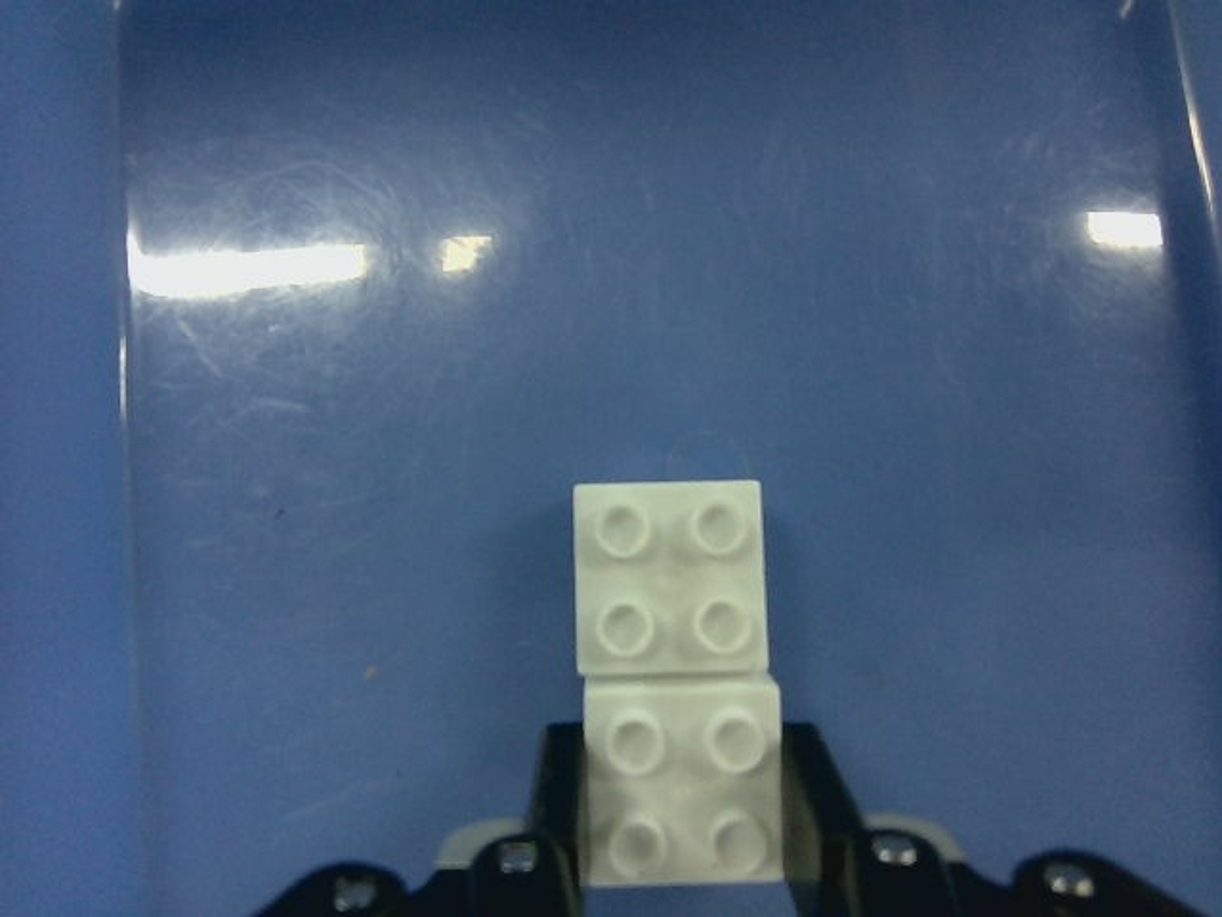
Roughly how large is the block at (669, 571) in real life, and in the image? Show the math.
True size ≈ 3.2 cm
Endpoints: (668, 484), (672, 673)
Apparent size = √((672 − 668)² + (673 − 484)²) = 189 px
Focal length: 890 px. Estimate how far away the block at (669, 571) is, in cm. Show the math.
Depth = focal length × true size ÷ apparent size = 890 × 3.2 ÷ 189 = 15.1 cm
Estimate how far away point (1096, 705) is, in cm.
16.7
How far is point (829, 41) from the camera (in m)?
0.18
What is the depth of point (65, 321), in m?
0.16
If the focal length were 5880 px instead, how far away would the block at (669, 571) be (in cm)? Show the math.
Depth = focal length × true size ÷ apparent size = 5880 × 3.2 ÷ 189 = 99.6 cm
